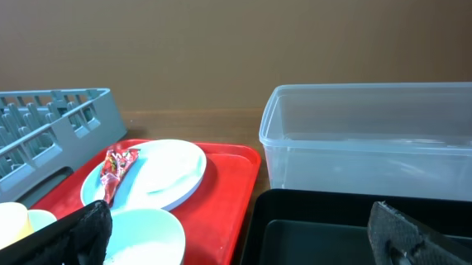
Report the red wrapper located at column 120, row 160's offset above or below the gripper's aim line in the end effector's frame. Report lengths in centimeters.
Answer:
Down: 18.0 centimetres
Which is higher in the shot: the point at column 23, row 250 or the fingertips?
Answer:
The fingertips
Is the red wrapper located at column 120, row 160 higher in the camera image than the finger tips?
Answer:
Yes
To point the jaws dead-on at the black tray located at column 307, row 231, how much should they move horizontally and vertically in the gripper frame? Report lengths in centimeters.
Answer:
Right: 7.6 centimetres, then down: 17.6 centimetres
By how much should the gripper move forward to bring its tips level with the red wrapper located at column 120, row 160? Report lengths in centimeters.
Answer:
29.8 centimetres
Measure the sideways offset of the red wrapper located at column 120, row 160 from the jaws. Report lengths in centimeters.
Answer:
Left: 20.0 centimetres
